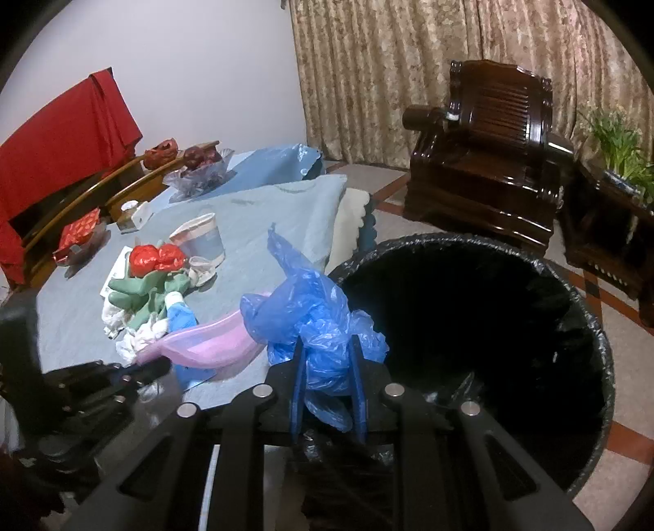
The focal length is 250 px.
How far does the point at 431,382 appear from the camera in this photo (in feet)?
1.234

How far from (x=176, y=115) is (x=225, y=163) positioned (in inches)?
52.71

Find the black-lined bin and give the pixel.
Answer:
[605,368]

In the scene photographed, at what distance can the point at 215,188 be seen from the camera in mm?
705

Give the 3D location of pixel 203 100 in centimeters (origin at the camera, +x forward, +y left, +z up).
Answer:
(142.9, 97.4, 140.6)

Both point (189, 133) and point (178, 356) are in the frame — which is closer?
point (178, 356)

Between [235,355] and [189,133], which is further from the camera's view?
[189,133]

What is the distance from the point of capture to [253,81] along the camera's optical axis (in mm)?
1654

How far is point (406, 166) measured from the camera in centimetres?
196.6

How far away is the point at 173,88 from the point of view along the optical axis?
3.911ft

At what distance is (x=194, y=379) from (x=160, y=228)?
50.0cm

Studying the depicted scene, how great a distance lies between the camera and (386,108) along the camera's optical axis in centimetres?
171.5

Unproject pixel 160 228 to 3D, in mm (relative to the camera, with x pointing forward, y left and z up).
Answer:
(547, 439, 131)

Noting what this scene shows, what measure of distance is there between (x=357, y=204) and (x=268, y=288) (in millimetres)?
293

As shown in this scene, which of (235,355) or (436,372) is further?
(436,372)

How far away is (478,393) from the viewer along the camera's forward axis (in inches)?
12.83

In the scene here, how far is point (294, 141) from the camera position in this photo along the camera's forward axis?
230.9 cm

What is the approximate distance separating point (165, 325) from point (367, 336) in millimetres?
239

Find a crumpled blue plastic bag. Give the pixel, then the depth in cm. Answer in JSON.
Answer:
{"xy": [315, 323], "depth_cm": 13.0}
